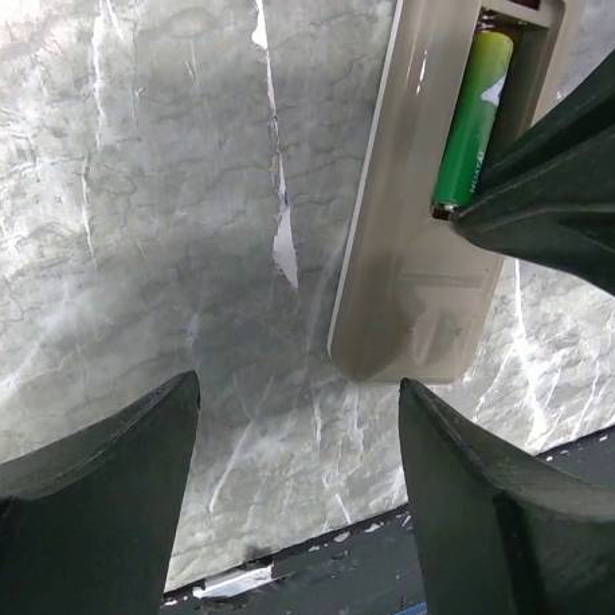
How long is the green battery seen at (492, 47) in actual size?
about 44 millimetres
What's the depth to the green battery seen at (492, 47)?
about 126 millimetres
